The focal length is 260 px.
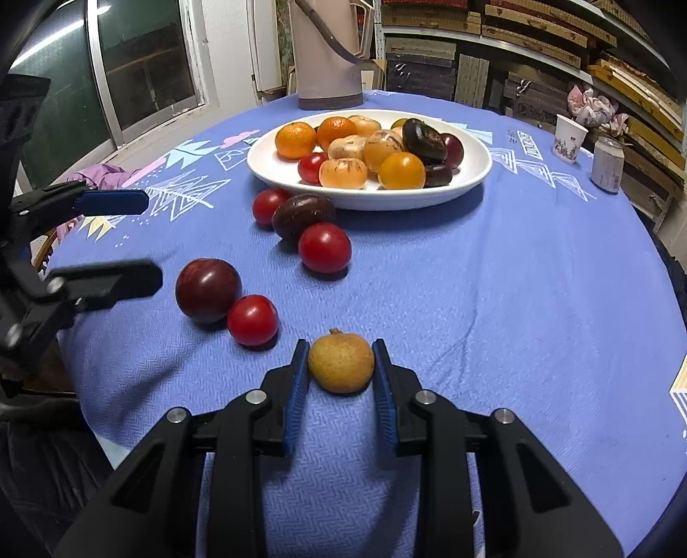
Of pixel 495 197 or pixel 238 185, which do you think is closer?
pixel 495 197

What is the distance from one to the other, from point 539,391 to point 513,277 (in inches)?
3.28

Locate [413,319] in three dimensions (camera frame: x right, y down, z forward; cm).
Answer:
(4.1, 2.1, 14.3)

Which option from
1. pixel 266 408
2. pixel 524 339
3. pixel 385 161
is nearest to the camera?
pixel 266 408

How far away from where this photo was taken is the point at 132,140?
2.851 feet

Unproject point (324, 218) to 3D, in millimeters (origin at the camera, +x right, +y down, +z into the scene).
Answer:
(-9, -41, 165)

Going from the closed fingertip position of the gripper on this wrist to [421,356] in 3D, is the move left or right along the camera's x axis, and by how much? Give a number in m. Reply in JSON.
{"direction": "right", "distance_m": 0.042}

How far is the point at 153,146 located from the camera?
942mm

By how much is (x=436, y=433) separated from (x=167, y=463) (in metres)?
0.07

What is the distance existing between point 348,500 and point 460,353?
0.300 ft

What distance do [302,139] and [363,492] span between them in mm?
301

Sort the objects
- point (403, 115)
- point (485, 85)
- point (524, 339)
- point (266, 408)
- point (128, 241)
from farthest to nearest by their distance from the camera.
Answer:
point (485, 85) > point (403, 115) > point (128, 241) > point (524, 339) > point (266, 408)

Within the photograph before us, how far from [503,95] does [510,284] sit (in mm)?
1405

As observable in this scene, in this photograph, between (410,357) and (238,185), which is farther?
(238,185)

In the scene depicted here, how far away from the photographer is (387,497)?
0.08 m

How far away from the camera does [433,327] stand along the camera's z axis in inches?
5.45

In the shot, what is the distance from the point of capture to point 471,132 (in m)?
0.37

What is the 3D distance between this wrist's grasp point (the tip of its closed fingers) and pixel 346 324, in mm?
20

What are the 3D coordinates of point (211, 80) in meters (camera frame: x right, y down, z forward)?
(-0.715, -1.130, 1.022)

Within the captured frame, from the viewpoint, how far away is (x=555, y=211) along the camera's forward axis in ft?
0.69

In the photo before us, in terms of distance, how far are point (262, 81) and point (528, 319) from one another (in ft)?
5.97

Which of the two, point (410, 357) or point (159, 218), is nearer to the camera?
point (410, 357)

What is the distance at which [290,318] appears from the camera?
0.15 metres

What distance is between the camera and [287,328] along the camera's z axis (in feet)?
0.47

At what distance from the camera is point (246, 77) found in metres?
1.16

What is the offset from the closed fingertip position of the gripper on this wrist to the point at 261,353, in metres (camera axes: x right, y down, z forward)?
(-0.043, 0.002, 0.005)

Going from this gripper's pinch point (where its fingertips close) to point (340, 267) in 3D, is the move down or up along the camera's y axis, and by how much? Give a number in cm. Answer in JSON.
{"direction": "up", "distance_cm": 4.6}
